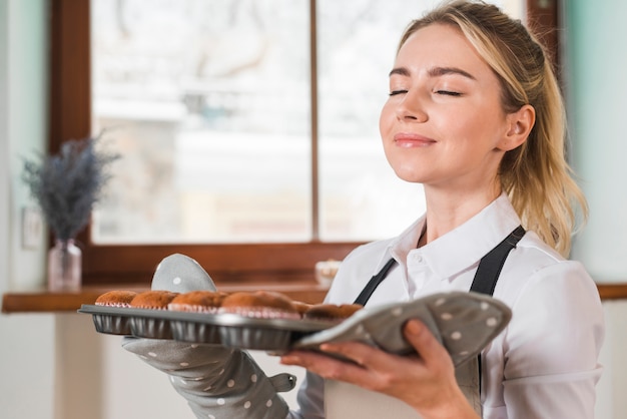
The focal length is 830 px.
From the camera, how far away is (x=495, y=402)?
1057 mm

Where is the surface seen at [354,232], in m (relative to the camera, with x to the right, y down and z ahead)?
(0.12, 0.07, 2.48)

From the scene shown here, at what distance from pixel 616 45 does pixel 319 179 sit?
0.92 meters

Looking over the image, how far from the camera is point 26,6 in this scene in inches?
83.3

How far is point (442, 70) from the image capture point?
116 cm

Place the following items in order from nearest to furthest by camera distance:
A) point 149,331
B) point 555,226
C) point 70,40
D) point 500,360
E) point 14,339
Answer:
point 149,331, point 500,360, point 555,226, point 14,339, point 70,40

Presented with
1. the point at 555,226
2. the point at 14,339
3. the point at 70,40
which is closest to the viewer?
the point at 555,226

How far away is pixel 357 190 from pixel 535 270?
1423mm

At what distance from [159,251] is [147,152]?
284mm

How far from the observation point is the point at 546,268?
107 cm

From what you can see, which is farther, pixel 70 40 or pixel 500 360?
pixel 70 40

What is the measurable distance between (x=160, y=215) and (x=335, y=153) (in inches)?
21.4

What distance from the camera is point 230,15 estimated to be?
8.00 ft

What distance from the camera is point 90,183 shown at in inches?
83.7

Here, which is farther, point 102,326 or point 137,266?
point 137,266

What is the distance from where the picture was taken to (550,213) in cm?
136

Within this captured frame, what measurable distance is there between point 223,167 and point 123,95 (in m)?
0.35

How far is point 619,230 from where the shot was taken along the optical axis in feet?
7.67

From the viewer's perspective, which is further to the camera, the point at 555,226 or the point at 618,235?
the point at 618,235

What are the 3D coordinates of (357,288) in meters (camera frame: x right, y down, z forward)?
(0.07, 0.13, 1.34)

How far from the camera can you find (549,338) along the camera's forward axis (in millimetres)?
1012

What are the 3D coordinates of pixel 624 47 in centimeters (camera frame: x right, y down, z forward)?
(86, -45, 229)

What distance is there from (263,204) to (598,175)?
985mm
